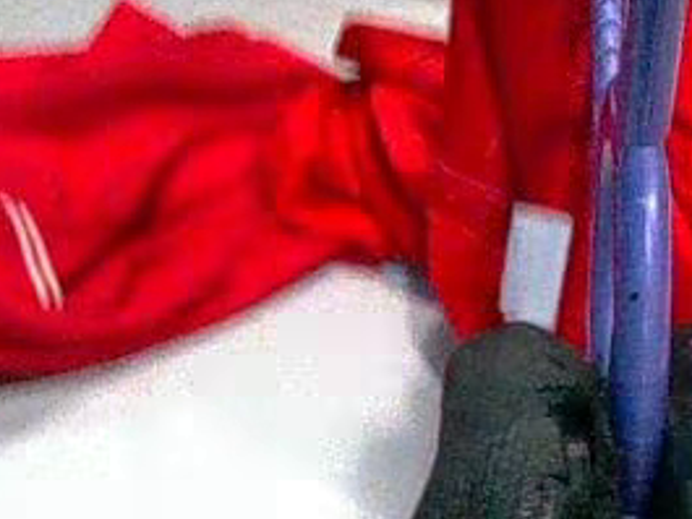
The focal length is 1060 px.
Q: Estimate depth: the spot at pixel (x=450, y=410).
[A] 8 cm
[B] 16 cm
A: [A] 8 cm
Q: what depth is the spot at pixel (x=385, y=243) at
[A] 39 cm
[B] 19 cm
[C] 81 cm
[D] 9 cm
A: [A] 39 cm
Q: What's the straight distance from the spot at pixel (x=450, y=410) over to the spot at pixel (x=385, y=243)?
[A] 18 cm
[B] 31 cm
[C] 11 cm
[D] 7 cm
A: [B] 31 cm
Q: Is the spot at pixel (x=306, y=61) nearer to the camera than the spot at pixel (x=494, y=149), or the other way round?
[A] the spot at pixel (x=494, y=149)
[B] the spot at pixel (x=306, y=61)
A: [A] the spot at pixel (x=494, y=149)
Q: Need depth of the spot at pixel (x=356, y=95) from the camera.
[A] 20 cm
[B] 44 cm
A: [B] 44 cm
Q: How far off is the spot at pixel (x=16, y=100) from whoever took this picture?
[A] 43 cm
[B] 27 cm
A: [A] 43 cm
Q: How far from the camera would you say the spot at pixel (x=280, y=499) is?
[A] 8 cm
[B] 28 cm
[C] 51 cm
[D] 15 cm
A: [B] 28 cm
